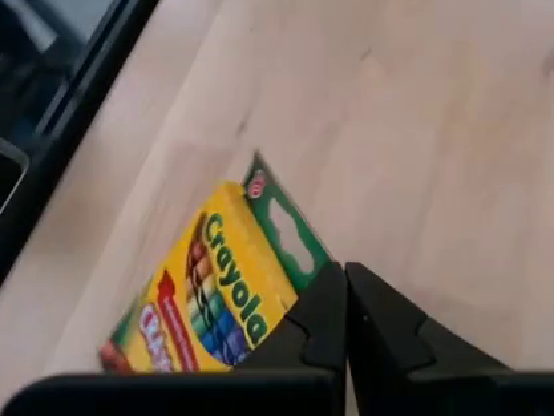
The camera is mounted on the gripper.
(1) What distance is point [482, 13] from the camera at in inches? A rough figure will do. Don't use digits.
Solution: eight inches
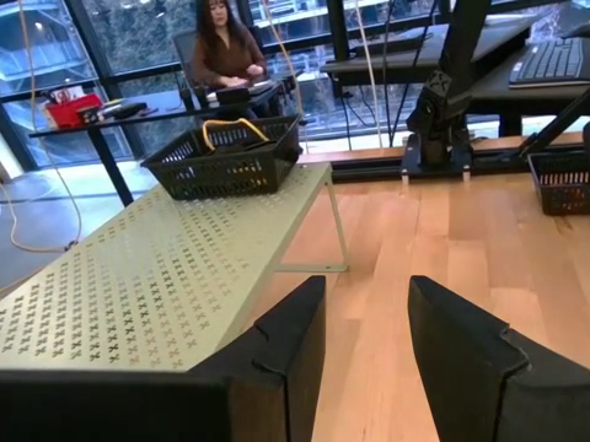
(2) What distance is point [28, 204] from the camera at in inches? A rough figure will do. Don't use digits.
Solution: one hundred fifty inches
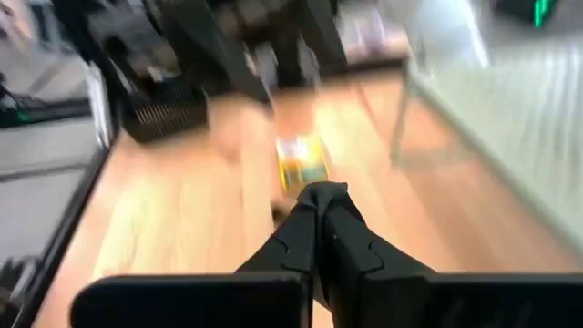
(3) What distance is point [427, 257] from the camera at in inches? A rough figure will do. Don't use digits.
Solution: thirteen inches
